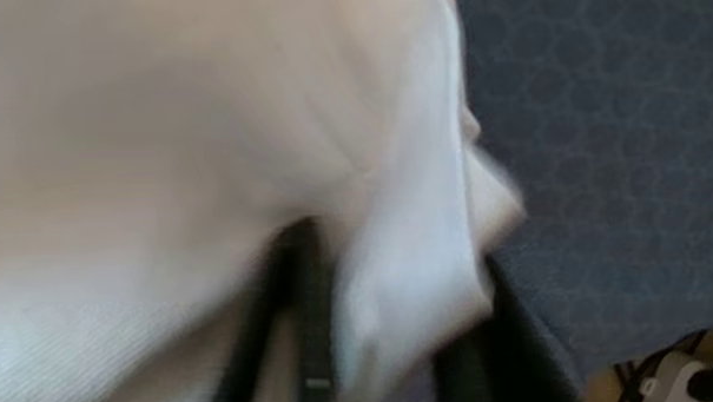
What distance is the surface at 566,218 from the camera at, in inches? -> That's 5.7 in.
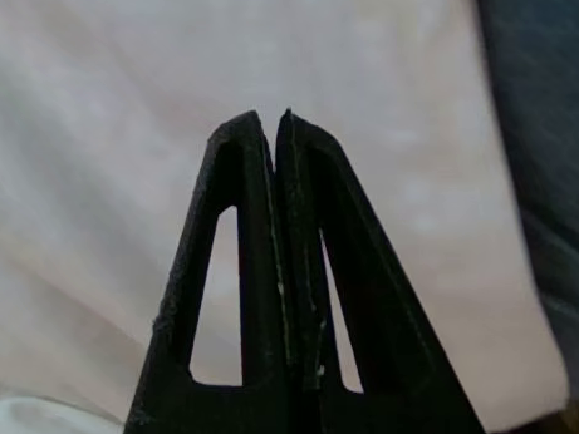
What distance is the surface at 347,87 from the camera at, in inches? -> That's 7.8 in.
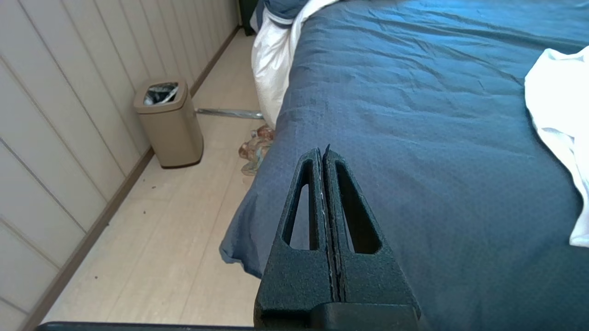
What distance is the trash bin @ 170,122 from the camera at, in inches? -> That's 39.7 in.
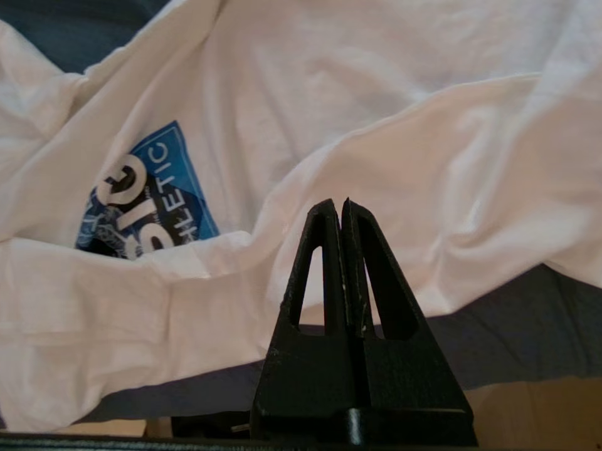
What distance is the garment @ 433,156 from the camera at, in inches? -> That's 9.6 in.
